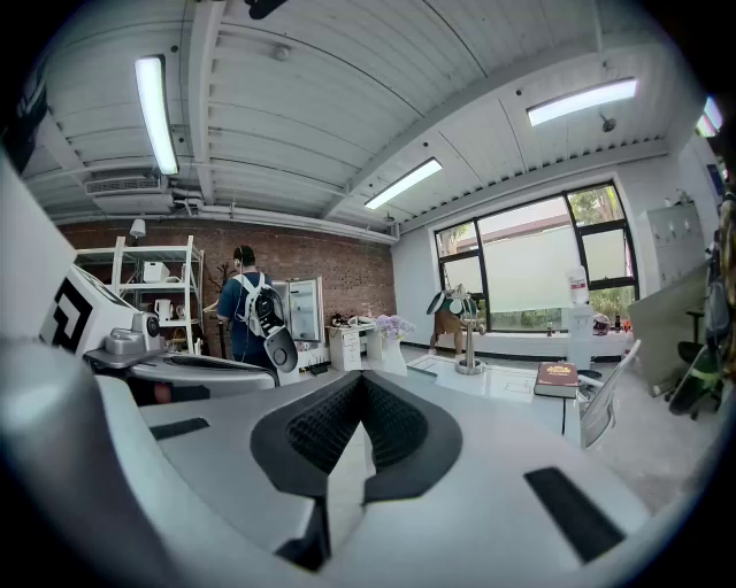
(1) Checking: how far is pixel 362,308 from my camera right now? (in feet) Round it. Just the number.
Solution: 12
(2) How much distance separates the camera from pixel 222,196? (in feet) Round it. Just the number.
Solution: 7
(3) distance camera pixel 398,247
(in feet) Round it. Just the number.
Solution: 14
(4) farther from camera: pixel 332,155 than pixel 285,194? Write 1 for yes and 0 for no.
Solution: 0
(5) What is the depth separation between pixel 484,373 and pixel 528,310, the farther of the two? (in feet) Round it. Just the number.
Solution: 5
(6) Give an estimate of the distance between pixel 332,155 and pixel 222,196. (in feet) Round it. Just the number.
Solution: 6
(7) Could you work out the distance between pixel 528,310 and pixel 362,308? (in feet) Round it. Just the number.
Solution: 10
